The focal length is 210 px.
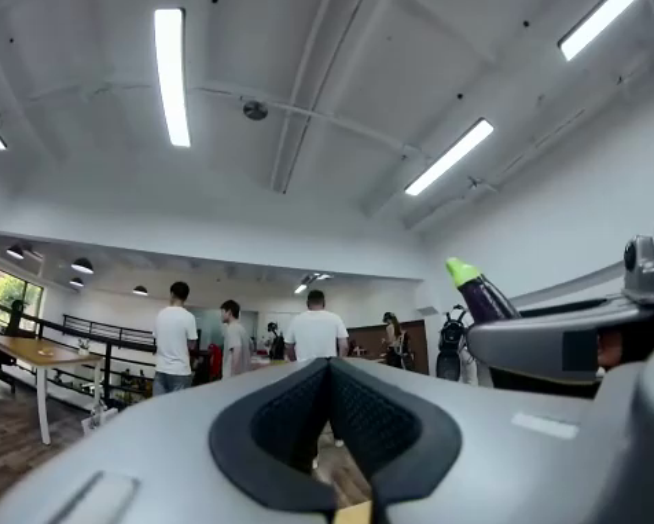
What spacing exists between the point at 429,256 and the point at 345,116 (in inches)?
120.89

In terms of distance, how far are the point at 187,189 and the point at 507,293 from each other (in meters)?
5.028

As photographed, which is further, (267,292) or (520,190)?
(267,292)

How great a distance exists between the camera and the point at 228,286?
5748 millimetres

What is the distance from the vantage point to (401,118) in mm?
2152

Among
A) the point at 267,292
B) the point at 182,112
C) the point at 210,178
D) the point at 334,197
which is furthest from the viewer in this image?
the point at 267,292

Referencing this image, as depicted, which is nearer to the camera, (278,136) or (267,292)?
(278,136)

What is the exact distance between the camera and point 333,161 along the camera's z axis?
113.41 inches

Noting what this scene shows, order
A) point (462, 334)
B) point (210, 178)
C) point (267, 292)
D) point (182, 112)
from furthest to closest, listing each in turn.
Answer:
point (267, 292) > point (210, 178) > point (462, 334) > point (182, 112)

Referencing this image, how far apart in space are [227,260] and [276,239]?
30.10 inches

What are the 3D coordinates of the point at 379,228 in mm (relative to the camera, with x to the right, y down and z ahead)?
(1004, -628, 3836)

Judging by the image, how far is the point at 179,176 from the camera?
8.800 ft

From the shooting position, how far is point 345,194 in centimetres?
358.0

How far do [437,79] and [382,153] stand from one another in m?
1.215

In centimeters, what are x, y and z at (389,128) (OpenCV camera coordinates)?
(79.0, -169.6, 229.8)

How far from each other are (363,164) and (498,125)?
199.0cm

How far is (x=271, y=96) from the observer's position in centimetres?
193.4

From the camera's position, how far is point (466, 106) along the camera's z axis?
1837 mm

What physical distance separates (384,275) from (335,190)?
169.8 centimetres

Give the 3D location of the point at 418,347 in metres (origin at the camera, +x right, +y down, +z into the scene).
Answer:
(1.994, 1.879, 4.144)

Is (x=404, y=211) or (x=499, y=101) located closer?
(x=499, y=101)

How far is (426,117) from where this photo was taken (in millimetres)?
2083

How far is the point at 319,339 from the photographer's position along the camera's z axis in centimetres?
185.8
